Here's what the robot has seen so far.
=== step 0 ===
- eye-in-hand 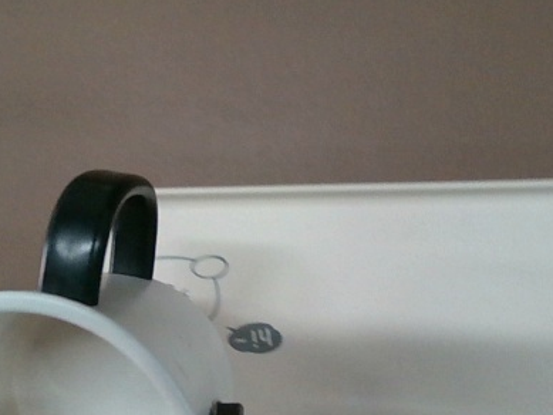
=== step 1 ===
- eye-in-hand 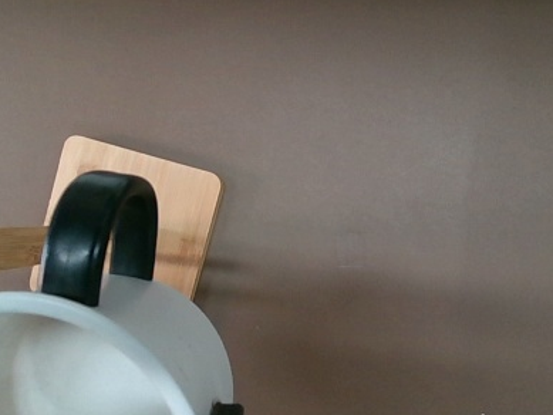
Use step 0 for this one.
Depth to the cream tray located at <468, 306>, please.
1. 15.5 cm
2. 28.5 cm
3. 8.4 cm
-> 2. 28.5 cm
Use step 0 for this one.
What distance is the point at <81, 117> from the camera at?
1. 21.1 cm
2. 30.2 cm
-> 2. 30.2 cm
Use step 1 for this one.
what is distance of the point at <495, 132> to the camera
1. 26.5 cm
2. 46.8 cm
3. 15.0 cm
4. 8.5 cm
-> 2. 46.8 cm
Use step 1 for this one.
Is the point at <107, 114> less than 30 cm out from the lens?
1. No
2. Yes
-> 1. No
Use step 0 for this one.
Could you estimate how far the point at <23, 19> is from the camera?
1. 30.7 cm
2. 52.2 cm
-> 1. 30.7 cm
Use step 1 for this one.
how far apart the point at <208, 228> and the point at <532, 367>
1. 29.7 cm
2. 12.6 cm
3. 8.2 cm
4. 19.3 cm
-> 1. 29.7 cm
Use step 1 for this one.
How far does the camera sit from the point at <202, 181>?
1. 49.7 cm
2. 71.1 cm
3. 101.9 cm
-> 1. 49.7 cm
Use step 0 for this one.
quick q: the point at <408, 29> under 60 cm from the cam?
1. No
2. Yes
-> 2. Yes
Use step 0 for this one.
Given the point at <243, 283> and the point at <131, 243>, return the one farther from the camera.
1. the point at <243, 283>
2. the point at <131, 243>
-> 1. the point at <243, 283>
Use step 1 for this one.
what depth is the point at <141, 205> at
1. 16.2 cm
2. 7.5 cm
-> 1. 16.2 cm
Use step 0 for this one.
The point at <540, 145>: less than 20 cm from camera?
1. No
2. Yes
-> 1. No
